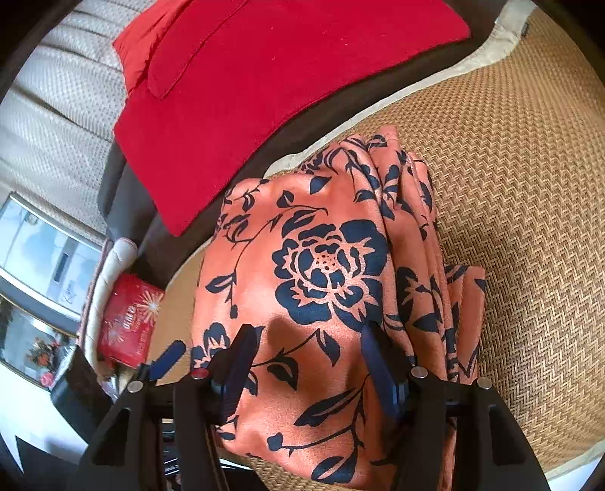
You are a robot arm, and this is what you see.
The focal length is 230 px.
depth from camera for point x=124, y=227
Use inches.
I'd estimate 25.6 inches.
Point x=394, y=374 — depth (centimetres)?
Roughly 7.1 centimetres.
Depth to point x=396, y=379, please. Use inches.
It's 2.7 inches away.
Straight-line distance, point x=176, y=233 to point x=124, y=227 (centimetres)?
I'd say 37.6 centimetres.
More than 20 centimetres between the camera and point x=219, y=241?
nope
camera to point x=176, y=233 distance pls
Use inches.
Looks like 19.8 inches.
